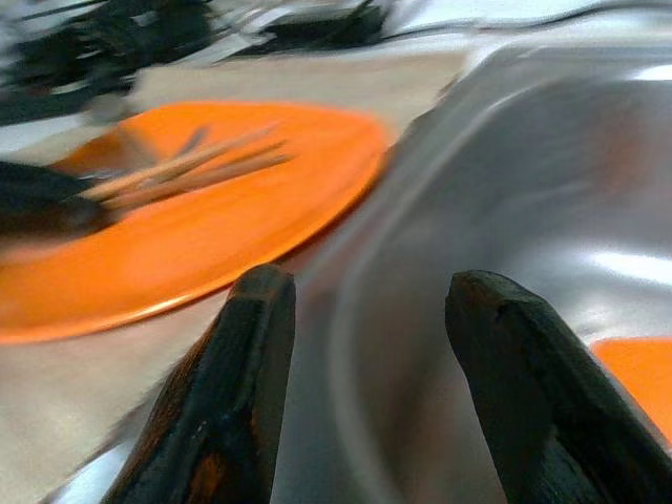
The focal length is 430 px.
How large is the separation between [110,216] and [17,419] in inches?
4.65

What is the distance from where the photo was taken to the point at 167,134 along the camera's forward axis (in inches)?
11.81

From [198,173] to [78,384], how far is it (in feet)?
0.462

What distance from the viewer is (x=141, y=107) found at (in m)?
0.397

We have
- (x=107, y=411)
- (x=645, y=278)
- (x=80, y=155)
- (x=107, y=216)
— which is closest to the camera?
(x=107, y=411)

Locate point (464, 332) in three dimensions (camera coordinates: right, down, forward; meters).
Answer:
(0.028, 0.019, 0.092)

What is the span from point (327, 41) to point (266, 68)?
7.8 centimetres

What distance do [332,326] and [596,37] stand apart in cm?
35.4

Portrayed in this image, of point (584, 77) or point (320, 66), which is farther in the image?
point (320, 66)

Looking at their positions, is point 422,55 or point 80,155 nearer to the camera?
point 80,155

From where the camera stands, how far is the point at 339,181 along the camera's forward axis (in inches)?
7.99

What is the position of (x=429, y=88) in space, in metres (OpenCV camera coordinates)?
(0.068, -0.116, 0.308)

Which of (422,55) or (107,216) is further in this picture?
(422,55)

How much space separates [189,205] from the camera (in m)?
0.224

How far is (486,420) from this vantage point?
0.264 feet

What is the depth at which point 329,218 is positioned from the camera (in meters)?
0.176

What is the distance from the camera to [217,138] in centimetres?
29.0

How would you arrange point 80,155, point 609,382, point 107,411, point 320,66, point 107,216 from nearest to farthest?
point 609,382 → point 107,411 → point 107,216 → point 80,155 → point 320,66

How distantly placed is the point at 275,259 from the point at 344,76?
256 mm

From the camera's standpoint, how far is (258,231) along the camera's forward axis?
189 mm

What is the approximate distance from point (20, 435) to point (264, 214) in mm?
120

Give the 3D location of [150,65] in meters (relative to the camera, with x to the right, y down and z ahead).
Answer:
(-0.230, -0.224, 0.518)

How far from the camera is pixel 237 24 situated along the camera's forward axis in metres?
0.572
